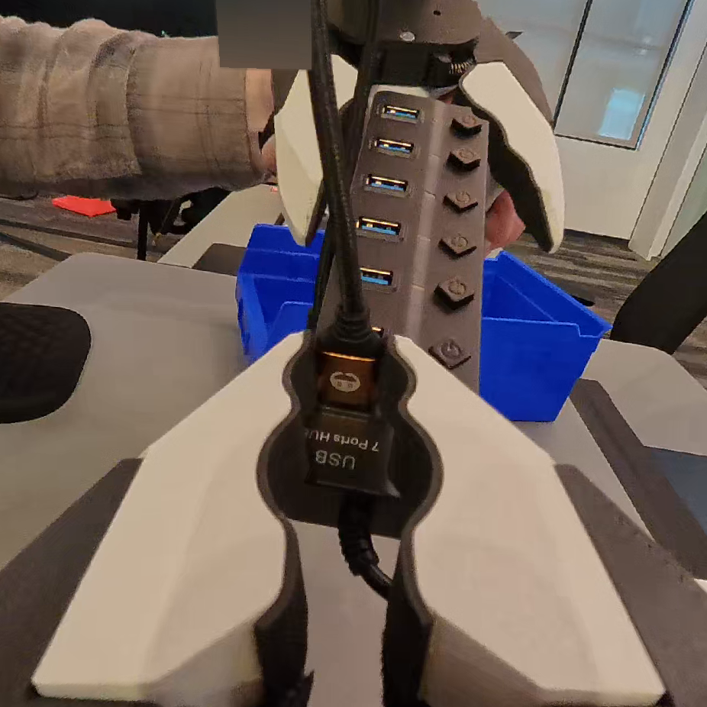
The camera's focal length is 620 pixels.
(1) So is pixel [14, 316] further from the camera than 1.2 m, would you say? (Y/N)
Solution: N
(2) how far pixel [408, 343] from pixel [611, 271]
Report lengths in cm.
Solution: approx 481.9 cm
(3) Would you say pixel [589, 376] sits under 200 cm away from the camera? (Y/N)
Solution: Y
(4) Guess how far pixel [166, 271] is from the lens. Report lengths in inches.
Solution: Its depth is about 30.0 in.
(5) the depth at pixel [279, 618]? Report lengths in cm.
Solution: Estimated at 6.8 cm.
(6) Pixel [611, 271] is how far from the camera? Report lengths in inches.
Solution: 178.7 in or so.
